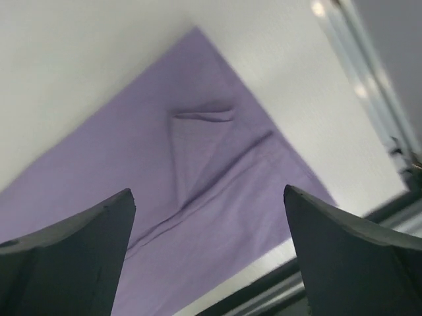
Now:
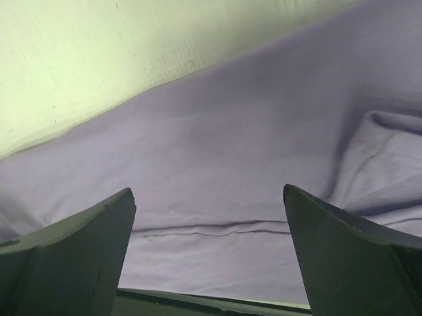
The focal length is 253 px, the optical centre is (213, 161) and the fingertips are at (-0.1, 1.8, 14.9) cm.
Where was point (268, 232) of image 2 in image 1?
[165, 231]
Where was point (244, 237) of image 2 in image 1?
[151, 247]
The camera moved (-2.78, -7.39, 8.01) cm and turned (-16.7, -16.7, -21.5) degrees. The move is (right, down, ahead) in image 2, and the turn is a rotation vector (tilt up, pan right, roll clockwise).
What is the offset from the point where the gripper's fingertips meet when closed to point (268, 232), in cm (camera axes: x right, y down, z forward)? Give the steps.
In image 1: (165, 231)
Lens distortion: small
With the camera's turn undone = (165, 231) rotated by (16.7, 16.7, 21.5) degrees = (231, 148)
Disparity in y = 148 - 232 = -84 px
Pixels from centre = 148 - 161 = -13 px
Depth = (focal length * move down - pixels from centre * move ahead) / disparity = (253 * (-7.39) - (-13) * 8.01) / (-84) = (-1869.67 - (-104.13)) / (-84) = -1765.54 / (-84) = 21.0 cm
Right of the camera = (x - centre x) * depth / focal length = (268 - 213) * 21.0 / 253 = 4.6 cm
Down from the camera = (y - centre y) * depth / focal length = (232 - 161) * 21.0 / 253 = 5.9 cm
Offset = (right, down, depth) - fingertips = (4.6, 5.9, 21.0) - (-0.1, 1.8, 14.9) = (4.7, 4.1, 6.1) cm
Between the fingers? no
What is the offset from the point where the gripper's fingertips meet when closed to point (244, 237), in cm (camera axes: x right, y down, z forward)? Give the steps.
In image 1: (151, 247)
Lens distortion: small
With the camera's turn undone = (151, 247) rotated by (16.7, 16.7, 21.5) degrees = (214, 157)
Disparity in y = 157 - 237 = -80 px
Pixels from centre = 157 - 161 = -4 px
Depth = (focal length * move down - pixels from centre * move ahead) / disparity = (253 * (-7.39) - (-4) * 8.01) / (-80) = (-1869.67 - (-32.04)) / (-80) = -1837.63 / (-80) = 23.0 cm
Right of the camera = (x - centre x) * depth / focal length = (244 - 213) * 23.0 / 253 = 2.8 cm
Down from the camera = (y - centre y) * depth / focal length = (237 - 161) * 23.0 / 253 = 6.9 cm
Offset = (right, down, depth) - fingertips = (2.8, 6.9, 23.0) - (-0.1, 1.8, 14.9) = (2.9, 5.1, 8.1) cm
Between the fingers? no
